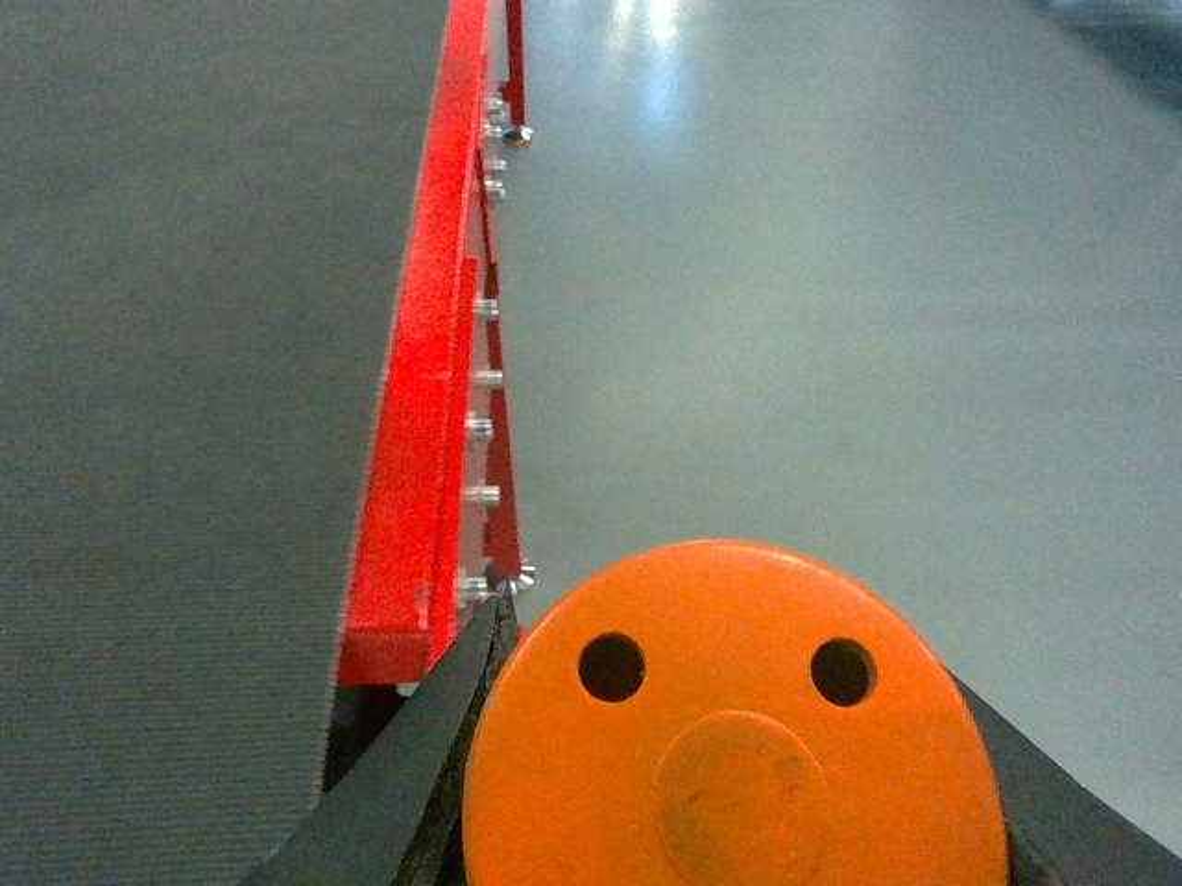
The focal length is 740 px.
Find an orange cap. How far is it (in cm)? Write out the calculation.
Pixel: (721, 715)
Endpoints: (484, 713), (968, 713)
Span in pixels = 968 - 484 = 484 px
Actual span ≈ 4.4 cm
Depth = focal length · actual span / span in pixels = 740 · 4.4 / 484 = 6.7 cm
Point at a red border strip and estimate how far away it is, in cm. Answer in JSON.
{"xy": [396, 571], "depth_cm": 27.2}
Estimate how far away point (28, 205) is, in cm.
41.5
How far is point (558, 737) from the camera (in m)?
0.06
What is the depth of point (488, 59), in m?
0.59
